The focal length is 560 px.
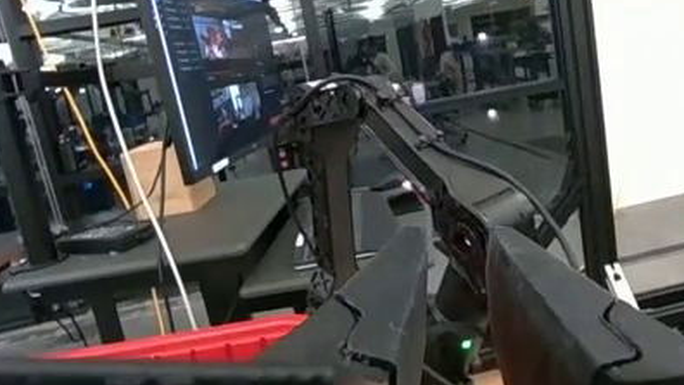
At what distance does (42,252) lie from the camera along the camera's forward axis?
115.9cm

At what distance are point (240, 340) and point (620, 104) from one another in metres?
3.183

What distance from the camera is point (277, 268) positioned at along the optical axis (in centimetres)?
109.5

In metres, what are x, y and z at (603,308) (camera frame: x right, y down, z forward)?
(0.033, 0.015, 0.068)

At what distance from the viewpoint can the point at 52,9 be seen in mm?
3245

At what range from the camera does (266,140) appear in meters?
1.275

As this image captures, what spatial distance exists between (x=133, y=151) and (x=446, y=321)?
98.4 cm

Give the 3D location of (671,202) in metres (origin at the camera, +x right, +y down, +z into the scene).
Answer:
(1.997, 0.069, 3.191)

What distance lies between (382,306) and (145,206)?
122.1 centimetres

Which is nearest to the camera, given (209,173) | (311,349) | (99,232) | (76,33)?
(311,349)

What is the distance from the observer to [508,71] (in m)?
3.510

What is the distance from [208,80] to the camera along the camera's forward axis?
1.036 m

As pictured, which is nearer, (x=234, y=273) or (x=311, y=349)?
(x=311, y=349)

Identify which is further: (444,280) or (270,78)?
(270,78)

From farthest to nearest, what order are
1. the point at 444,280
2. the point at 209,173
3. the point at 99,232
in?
the point at 99,232
the point at 209,173
the point at 444,280

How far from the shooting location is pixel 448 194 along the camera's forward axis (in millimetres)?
479

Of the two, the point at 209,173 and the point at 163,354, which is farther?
the point at 209,173

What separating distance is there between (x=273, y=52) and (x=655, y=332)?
1.444 m

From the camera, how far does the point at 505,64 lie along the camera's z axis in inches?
137.76

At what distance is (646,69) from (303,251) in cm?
279.4

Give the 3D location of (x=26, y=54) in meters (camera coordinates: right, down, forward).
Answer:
(-1.701, -0.758, 3.193)

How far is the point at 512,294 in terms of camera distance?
0.277ft

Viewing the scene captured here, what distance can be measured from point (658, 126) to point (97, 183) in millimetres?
3291
